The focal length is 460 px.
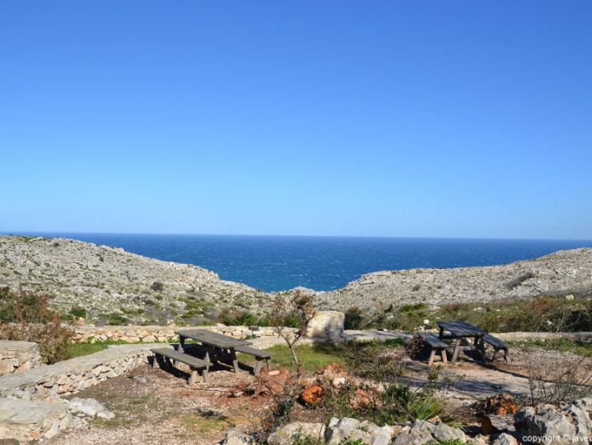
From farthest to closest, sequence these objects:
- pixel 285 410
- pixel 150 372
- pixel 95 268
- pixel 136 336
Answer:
pixel 95 268 → pixel 136 336 → pixel 150 372 → pixel 285 410

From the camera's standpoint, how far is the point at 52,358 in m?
10.4

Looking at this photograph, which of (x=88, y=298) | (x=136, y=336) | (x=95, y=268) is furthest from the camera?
(x=95, y=268)

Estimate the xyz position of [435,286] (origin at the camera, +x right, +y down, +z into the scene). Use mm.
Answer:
(9946, 4610, 33392)

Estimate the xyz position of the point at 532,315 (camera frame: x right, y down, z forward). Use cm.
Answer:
(886, 349, 1757)

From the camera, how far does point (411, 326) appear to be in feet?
60.9

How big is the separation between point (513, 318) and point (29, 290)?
1984 cm

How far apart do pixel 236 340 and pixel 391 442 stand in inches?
276

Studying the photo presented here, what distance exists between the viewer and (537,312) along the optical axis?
17.9 metres

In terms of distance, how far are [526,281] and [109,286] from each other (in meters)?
25.1

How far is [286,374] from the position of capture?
35.0 feet

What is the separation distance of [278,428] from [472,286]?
92.8ft

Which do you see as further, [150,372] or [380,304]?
[380,304]

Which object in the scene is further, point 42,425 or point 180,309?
point 180,309

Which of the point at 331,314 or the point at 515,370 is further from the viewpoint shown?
the point at 331,314

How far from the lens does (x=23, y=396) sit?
7722mm

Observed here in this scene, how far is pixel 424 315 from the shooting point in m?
21.6

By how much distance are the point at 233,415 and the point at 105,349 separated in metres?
4.72

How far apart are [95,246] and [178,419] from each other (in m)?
30.9

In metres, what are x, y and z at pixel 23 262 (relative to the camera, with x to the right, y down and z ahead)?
(-15.63, 2.30, 26.32)

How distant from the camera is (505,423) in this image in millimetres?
6532

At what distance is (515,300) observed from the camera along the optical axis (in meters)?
24.6

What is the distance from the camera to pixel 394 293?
32674 mm
